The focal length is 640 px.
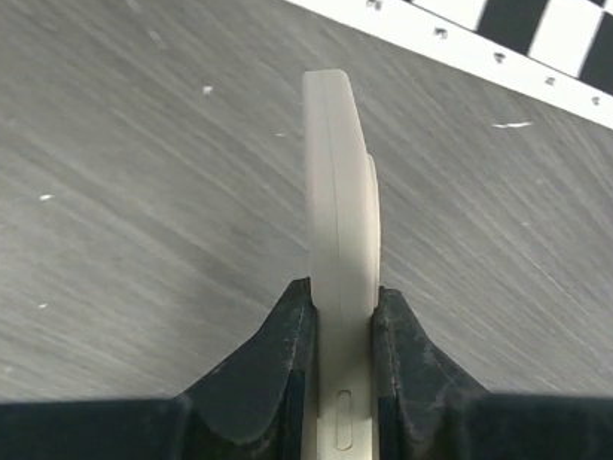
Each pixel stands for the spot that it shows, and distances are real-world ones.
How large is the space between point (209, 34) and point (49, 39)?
5.6cm

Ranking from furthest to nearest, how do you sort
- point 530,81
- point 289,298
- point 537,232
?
point 537,232 > point 530,81 > point 289,298

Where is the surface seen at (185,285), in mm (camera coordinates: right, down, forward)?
(-52, 24, 284)

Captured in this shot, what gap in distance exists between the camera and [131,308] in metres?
0.28

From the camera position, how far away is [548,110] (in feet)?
1.08

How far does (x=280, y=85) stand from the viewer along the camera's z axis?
267mm

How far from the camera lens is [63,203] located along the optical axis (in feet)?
0.82

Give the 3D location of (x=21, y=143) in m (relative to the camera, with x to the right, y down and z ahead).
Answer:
(-0.102, -0.031, 0.237)

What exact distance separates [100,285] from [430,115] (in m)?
0.17

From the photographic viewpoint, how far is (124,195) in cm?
25.9

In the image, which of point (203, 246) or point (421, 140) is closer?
point (203, 246)

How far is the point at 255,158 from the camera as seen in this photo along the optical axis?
0.28 meters

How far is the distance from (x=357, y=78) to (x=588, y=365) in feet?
0.92

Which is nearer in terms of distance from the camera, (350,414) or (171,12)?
(350,414)

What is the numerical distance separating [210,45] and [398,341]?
0.585 feet

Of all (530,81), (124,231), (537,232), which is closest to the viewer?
(124,231)

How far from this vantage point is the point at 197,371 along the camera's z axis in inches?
11.94

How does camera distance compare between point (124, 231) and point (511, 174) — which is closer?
point (124, 231)

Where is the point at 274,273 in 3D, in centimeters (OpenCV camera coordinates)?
(-1.4, 2.0, 30.0)

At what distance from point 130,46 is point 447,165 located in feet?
0.52

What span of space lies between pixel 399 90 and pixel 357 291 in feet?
0.61

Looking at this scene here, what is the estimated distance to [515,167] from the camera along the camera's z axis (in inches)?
13.21

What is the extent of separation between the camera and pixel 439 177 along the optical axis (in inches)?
12.53
